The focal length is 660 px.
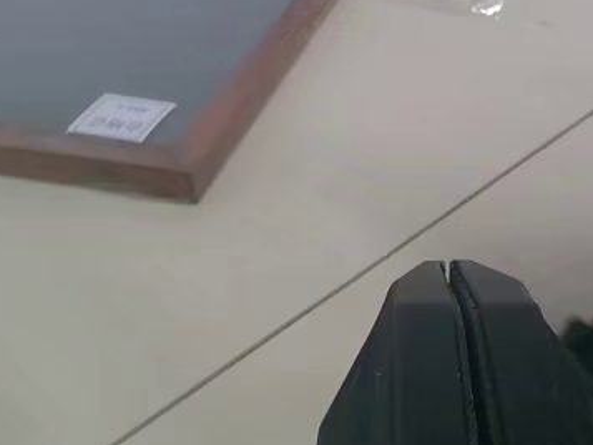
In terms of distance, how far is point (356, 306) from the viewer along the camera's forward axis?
0.785 feet

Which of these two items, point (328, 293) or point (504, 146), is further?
point (504, 146)

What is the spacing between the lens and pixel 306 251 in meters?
0.264

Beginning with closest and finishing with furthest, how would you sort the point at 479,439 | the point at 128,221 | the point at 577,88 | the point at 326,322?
1. the point at 479,439
2. the point at 326,322
3. the point at 128,221
4. the point at 577,88

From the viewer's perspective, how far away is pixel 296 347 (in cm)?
22.6

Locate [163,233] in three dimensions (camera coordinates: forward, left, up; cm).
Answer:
(27.6, 5.3, -0.5)

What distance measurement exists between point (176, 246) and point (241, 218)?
0.029 metres

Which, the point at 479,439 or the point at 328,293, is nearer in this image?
the point at 479,439

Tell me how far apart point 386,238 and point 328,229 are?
2.4cm

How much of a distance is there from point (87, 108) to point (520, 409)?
305 millimetres

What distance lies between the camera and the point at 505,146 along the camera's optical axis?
0.316 meters

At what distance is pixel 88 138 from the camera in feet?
1.012

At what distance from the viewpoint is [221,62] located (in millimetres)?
364

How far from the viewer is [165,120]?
0.318m

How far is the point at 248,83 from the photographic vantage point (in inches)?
13.56

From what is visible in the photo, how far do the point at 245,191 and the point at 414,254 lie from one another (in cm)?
8.3

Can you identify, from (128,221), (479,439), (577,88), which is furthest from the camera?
(577,88)

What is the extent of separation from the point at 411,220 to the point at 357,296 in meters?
0.050

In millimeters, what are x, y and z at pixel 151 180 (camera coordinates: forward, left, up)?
(293, 61, 18)

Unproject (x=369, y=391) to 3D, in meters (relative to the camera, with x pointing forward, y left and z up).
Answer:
(0.067, -0.008, -0.017)

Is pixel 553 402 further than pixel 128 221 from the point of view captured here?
No

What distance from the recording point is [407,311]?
0.242ft
